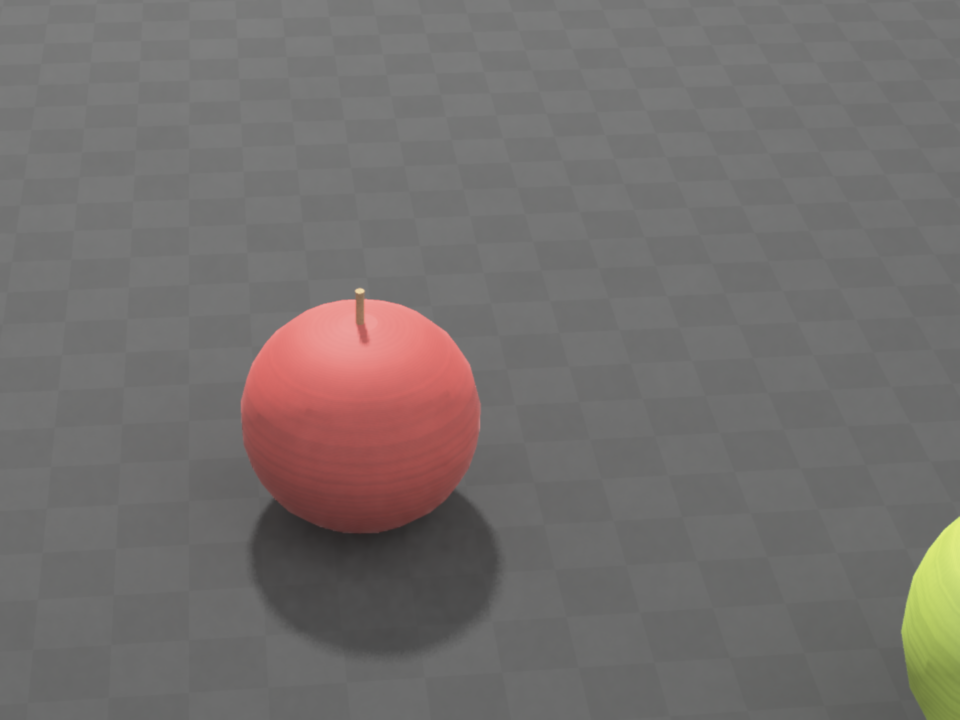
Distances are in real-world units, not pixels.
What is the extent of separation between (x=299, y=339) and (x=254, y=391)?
0.063 feet

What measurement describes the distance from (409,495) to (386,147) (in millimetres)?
258

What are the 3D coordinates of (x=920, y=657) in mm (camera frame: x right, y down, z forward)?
(105, 71, 471)

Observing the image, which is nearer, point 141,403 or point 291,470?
point 291,470

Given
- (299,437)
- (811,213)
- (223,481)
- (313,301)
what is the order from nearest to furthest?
(299,437)
(223,481)
(313,301)
(811,213)

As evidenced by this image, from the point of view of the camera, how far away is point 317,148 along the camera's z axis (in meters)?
0.766

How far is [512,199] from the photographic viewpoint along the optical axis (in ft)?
2.412

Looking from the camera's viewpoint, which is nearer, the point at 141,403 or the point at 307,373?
the point at 307,373

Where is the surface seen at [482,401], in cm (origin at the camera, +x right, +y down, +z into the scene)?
(0.1, 1.3, 62.4)

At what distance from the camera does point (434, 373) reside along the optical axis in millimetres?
539

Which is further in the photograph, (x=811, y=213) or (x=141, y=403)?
(x=811, y=213)

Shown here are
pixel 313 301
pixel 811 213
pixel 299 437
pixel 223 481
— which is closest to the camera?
pixel 299 437

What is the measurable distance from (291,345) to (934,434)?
20.8 cm

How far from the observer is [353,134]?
30.56 inches

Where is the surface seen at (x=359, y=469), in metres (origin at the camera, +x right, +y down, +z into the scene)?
(-0.032, 0.029, 0.530)

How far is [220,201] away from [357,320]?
0.202 metres

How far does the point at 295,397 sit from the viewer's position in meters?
0.532

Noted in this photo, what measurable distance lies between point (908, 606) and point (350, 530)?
157 millimetres

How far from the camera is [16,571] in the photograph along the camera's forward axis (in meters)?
0.548

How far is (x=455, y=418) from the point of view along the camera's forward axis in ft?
1.774

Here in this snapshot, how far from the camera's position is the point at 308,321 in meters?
0.548

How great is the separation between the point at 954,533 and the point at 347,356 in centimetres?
16.6

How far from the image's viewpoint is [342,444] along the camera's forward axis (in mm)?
528
